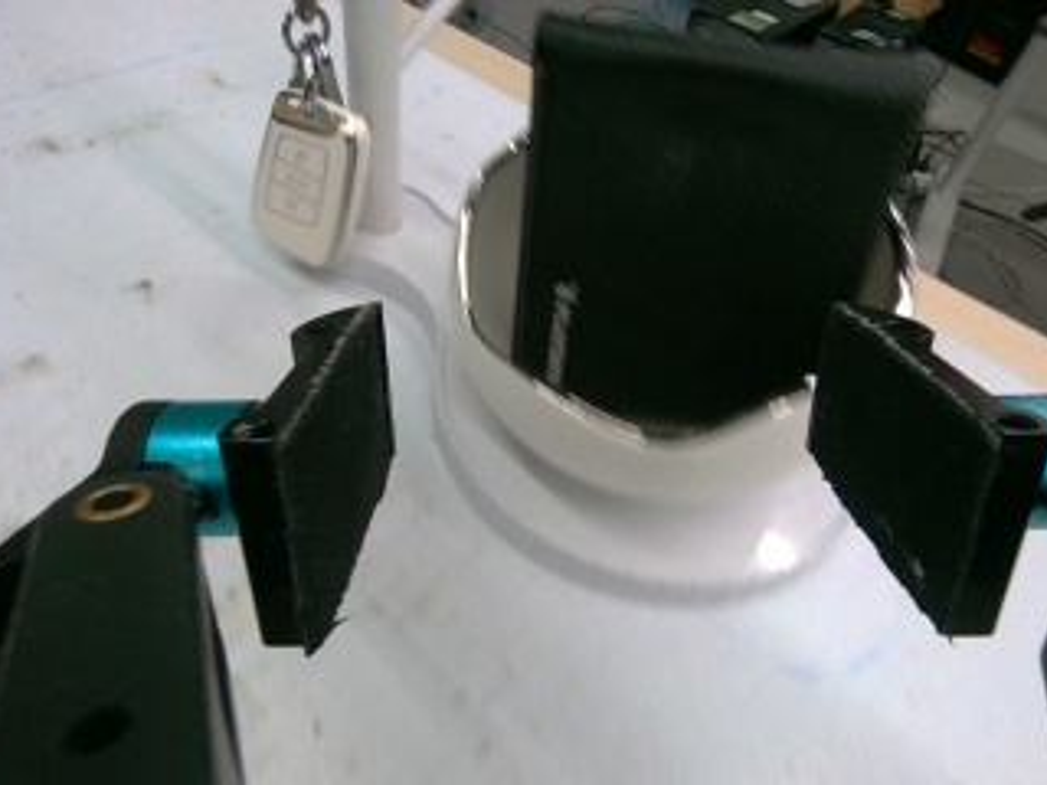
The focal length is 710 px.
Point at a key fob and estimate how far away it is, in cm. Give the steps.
Position in the image: (312, 165)
Opposite edges: (294, 254), (326, 103)
Size in the image = sqrt((326 - 294)^2 + (254 - 103)^2) = 154 px
Actual size: about 5.9 cm
Distance from the camera = focal length * actual size / size in the image = 710 * 5.9 / 154 = 27.2 cm
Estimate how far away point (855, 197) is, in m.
0.182
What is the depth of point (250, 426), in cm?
7.6
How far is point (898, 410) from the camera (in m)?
0.091
